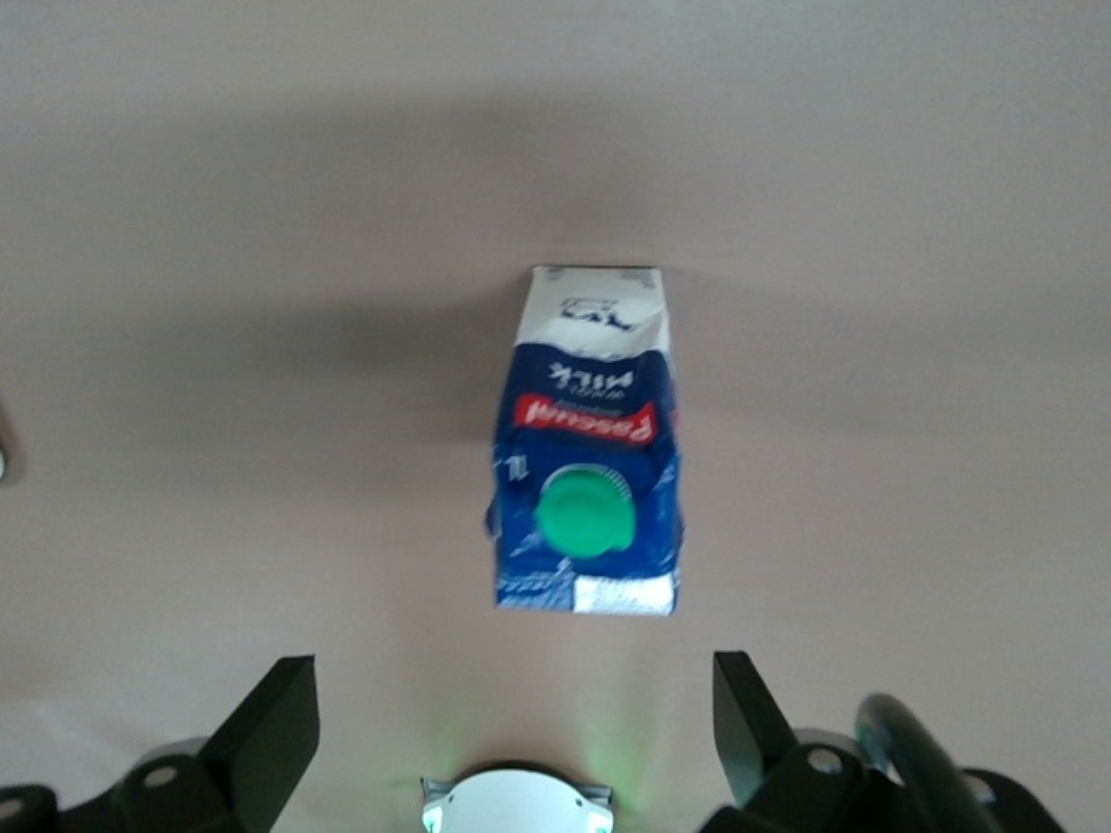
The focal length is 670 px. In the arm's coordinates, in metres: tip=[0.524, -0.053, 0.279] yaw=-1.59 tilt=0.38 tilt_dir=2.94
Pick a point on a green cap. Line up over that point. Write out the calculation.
Green cap: at (584, 511)
Spot straight below the gripper: (543, 467)
Error right in the image ≈ 0.015 m
Error up in the image ≈ -0.011 m
Image right, in the arm's axes = (cos(yaw), sin(yaw)) = (cos(-1.59), sin(-1.59)) = (-0.019, -1.000)
Image up, in the arm's axes = (-sin(yaw), cos(yaw)) = (1.000, -0.019)
Move = error right × image right + error up × image up = 0.015 × (-0.019, -1.000) + (-0.011) × (1.000, -0.019) = (-0.011, -0.015) m
Goal = tip + move = (0.524, -0.053) + (-0.011, -0.015) = (0.513, -0.068) m
Distance to move = √((-0.011)² + (-0.015)²) = 0.019 m
Lined up already (within 0.02 m)? 0.019 < 0.02, so yes
